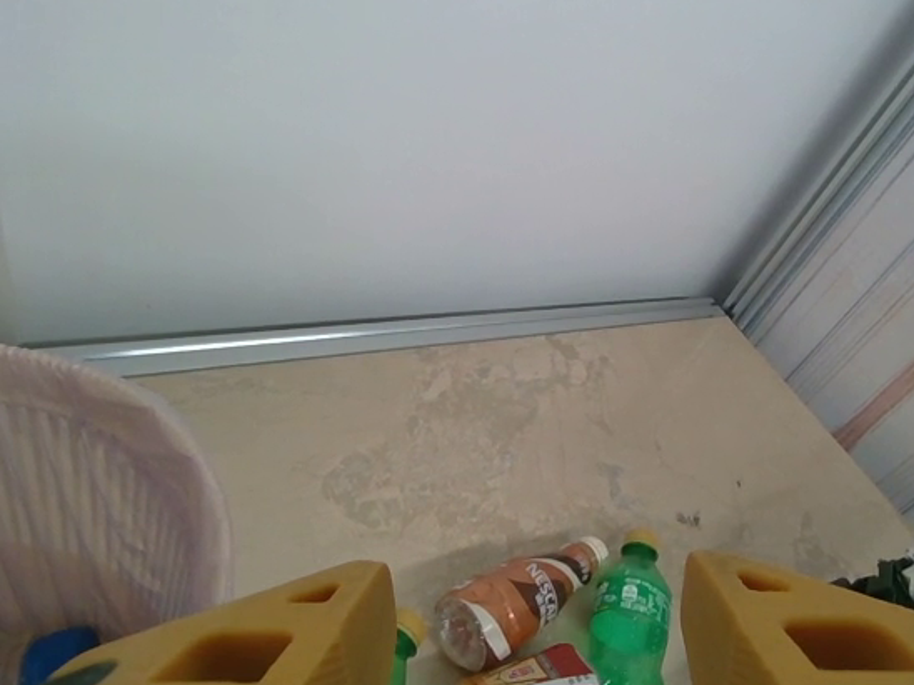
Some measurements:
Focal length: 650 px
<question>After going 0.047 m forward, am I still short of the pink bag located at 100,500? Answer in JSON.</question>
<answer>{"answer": true}</answer>
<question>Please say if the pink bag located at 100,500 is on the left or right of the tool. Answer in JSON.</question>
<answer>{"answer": "left"}</answer>
